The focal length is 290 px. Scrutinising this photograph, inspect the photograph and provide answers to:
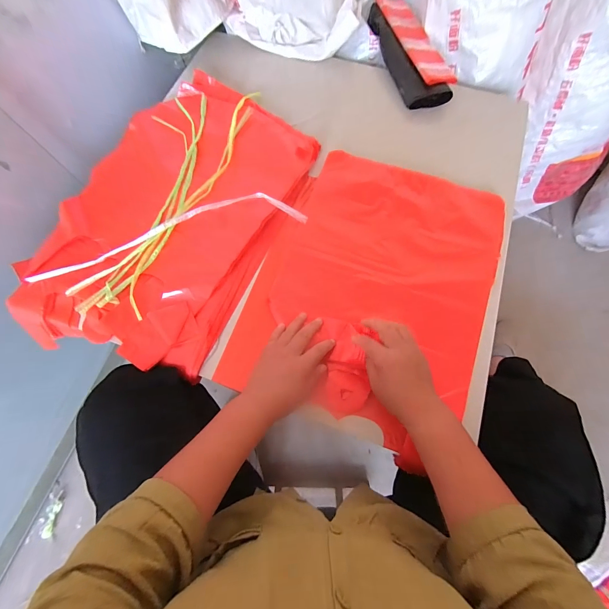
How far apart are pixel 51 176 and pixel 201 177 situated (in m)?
0.29

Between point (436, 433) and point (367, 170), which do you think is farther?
point (367, 170)

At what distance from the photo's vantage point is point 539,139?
78.5cm

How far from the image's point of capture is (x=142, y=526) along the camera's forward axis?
27.2 cm

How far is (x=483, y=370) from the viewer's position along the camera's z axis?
1.525 feet

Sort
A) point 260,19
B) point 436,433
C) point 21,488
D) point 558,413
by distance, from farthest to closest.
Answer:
1. point 21,488
2. point 260,19
3. point 558,413
4. point 436,433

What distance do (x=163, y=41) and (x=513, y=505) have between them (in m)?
1.00

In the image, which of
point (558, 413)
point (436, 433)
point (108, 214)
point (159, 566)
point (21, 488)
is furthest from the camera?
point (21, 488)

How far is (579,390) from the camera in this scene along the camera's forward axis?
893 millimetres

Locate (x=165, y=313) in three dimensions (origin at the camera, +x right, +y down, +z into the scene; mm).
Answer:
(-228, 15, 475)

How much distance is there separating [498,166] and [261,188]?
0.51 metres

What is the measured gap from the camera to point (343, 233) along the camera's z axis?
0.55m

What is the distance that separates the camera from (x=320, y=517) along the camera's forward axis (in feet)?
1.13

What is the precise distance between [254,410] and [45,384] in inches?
26.53

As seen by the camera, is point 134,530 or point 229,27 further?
point 229,27

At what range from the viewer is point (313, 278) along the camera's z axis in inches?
20.45

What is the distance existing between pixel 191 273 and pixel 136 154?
289mm

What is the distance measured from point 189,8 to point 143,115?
0.776ft

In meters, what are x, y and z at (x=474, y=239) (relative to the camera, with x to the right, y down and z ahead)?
(0.301, -0.115, 0.515)

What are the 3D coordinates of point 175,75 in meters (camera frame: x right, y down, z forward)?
(-0.303, -0.539, 0.682)

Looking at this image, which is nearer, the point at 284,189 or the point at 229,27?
the point at 284,189

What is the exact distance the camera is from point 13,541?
75.5 centimetres

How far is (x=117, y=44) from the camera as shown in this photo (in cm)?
59.2
